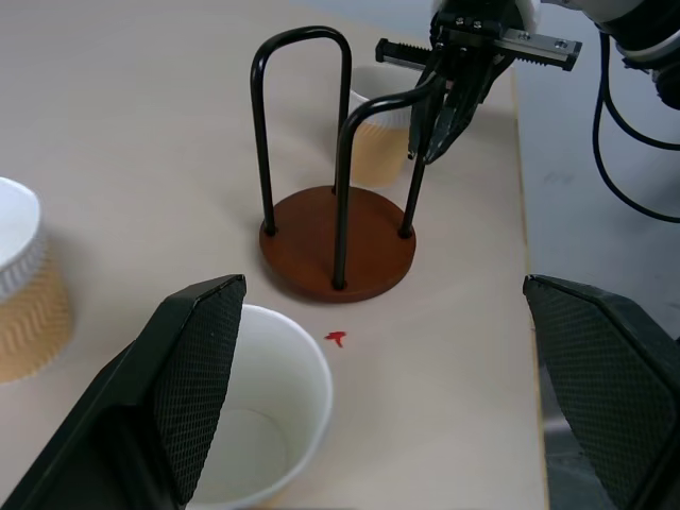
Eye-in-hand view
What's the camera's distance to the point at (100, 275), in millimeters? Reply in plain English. The camera is separated from the point at (100, 275) by 273 mm.
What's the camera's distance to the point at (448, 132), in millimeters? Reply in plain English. The camera is separated from the point at (448, 132) by 245 mm.
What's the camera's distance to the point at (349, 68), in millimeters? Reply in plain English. The camera is separated from the point at (349, 68) by 279 mm.
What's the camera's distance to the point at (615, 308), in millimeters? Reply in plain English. The camera is separated from the point at (615, 308) by 74 mm.
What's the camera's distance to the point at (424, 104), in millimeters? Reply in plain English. The camera is separated from the point at (424, 104) by 238 mm.
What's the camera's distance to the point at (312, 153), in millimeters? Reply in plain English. The camera is separated from the point at (312, 153) by 388 mm.
